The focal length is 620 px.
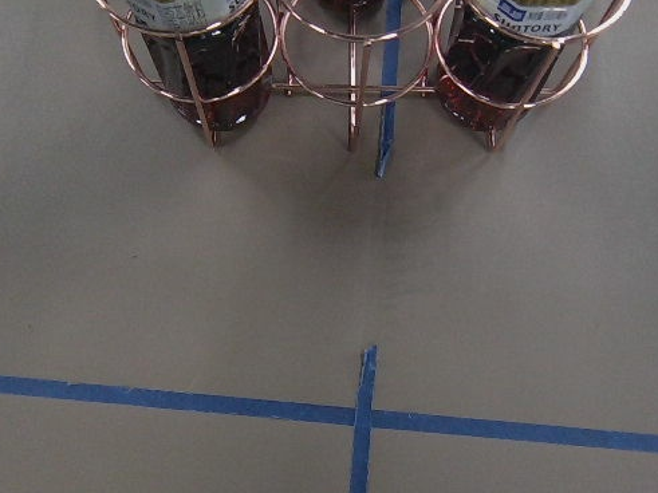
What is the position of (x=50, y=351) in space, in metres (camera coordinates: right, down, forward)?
(-0.158, 0.060, 0.355)

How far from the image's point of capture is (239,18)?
30.3cm

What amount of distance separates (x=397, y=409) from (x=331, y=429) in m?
0.038

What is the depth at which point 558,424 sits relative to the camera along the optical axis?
1.125 feet

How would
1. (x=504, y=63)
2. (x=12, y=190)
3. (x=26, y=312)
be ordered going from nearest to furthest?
1. (x=504, y=63)
2. (x=26, y=312)
3. (x=12, y=190)

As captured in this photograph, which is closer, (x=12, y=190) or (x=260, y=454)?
(x=260, y=454)

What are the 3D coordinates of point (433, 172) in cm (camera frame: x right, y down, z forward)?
(6.5, -4.6, 39.1)

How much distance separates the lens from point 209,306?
364 millimetres

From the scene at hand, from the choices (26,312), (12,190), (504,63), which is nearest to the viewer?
(504,63)

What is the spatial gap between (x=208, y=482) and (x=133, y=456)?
0.044 m

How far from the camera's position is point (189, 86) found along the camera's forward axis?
33.8cm

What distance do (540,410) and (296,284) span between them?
15.7 centimetres

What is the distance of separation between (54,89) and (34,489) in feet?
0.799

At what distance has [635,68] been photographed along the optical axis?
415 millimetres

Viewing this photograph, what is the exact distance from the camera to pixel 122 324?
14.19 inches

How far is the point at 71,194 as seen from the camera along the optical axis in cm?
38.5

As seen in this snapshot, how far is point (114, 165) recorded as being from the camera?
39.1 centimetres

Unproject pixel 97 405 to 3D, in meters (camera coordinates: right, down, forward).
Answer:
(-0.129, 0.088, 0.347)

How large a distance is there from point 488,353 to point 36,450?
257 millimetres

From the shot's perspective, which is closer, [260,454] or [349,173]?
[260,454]

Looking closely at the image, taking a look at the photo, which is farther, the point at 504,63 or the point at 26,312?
the point at 26,312

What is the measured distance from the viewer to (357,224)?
1.246 ft

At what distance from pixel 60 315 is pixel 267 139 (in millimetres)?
161
